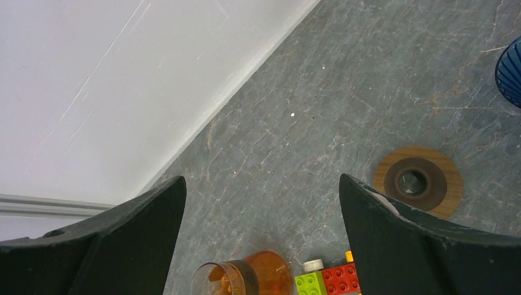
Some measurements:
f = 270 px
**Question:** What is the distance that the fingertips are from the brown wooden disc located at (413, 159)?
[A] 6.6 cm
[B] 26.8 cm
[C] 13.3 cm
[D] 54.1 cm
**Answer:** [B] 26.8 cm

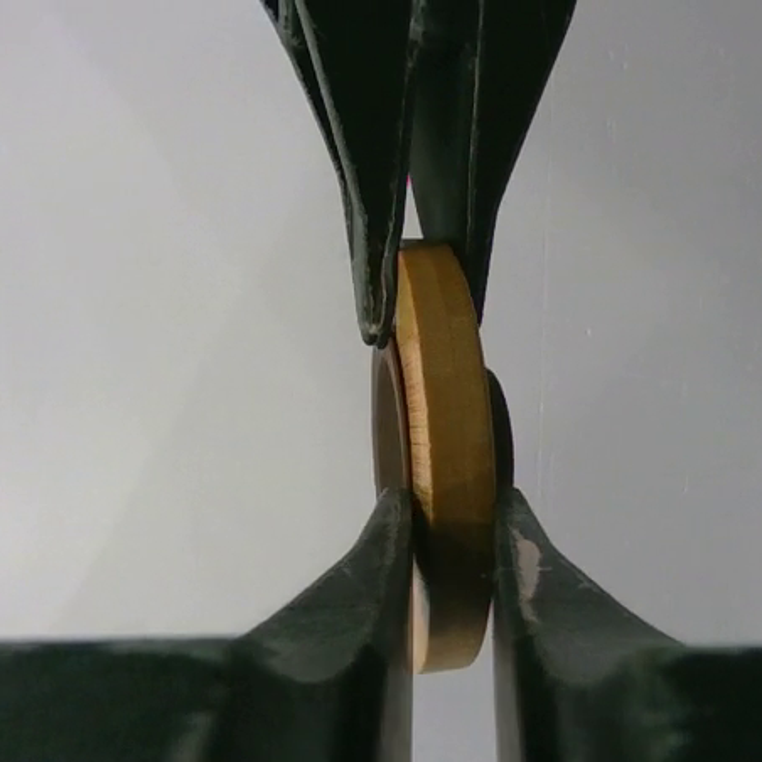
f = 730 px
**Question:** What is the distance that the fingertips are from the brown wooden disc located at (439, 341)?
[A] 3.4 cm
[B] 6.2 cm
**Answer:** [A] 3.4 cm

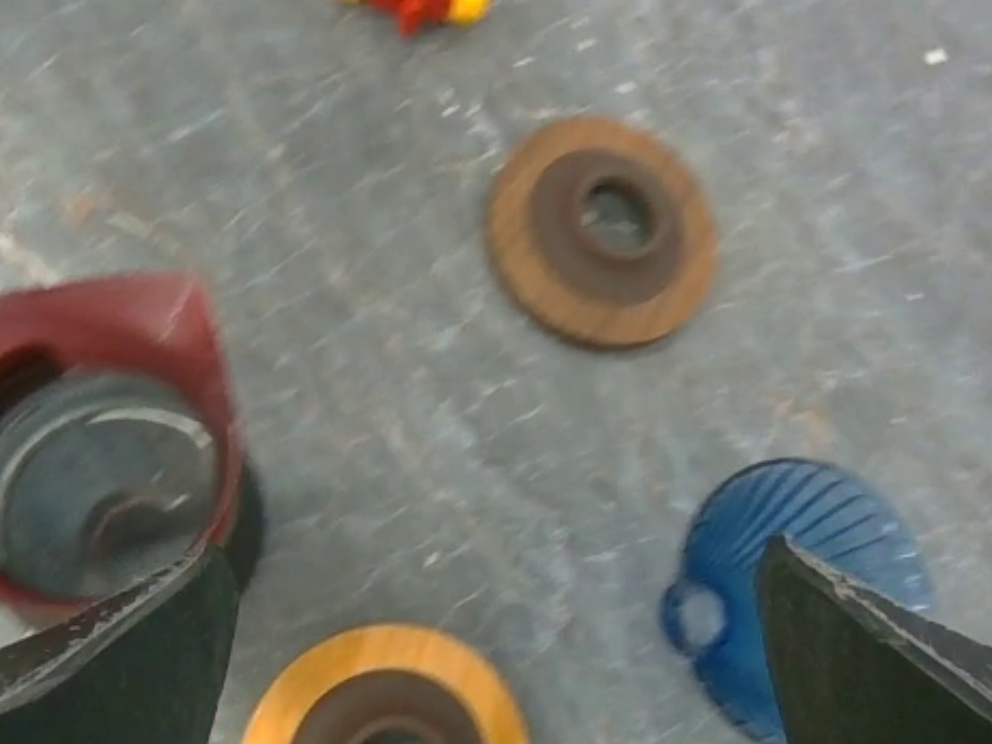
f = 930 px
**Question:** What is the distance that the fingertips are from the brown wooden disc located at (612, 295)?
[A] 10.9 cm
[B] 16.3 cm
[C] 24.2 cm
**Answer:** [C] 24.2 cm

